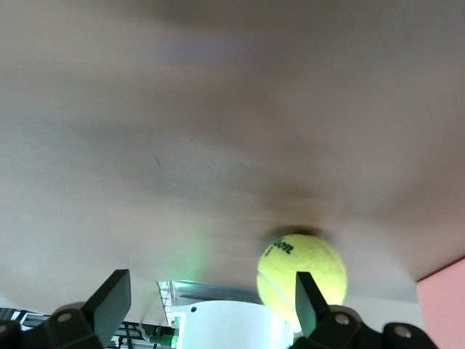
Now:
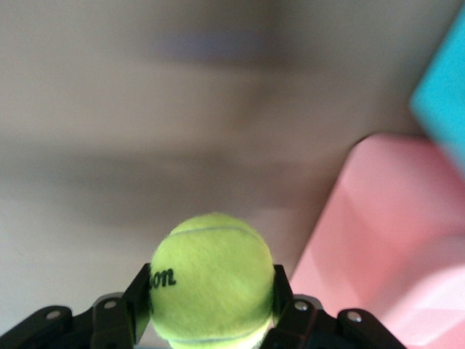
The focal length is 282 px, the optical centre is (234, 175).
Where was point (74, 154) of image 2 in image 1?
out of view
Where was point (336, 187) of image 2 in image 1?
out of view
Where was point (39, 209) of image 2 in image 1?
[234, 71]
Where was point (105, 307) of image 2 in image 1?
on the gripper
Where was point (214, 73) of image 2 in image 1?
out of view
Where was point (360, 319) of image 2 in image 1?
on the gripper
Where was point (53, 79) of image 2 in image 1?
out of view
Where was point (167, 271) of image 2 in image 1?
moved
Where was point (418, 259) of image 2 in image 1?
out of view
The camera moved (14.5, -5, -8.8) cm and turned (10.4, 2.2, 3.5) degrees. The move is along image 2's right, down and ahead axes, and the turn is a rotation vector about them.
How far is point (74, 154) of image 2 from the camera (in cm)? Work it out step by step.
In image 1: out of view, so can't triangulate
Estimated depth ≈ 18.4 cm
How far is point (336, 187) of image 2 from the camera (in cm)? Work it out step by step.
In image 1: out of view, so can't triangulate
Estimated depth ≈ 19.2 cm
